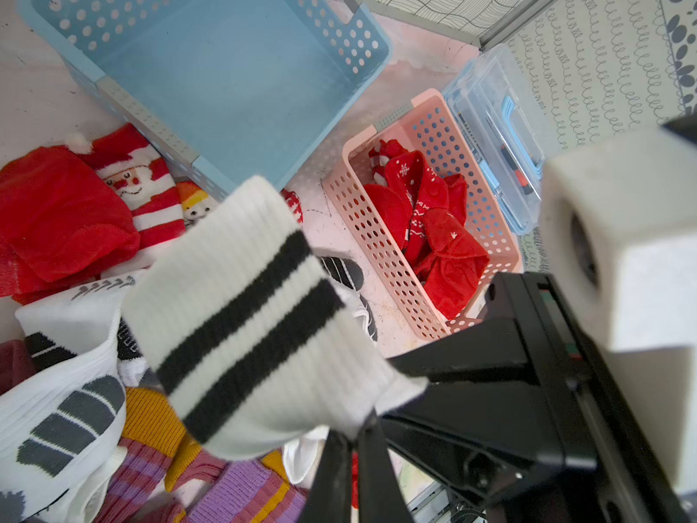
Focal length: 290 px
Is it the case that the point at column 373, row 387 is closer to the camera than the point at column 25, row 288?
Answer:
yes
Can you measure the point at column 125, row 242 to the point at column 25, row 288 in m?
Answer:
0.072
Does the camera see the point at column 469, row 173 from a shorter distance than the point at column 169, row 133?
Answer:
no
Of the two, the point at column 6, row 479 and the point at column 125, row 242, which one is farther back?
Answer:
point at column 125, row 242
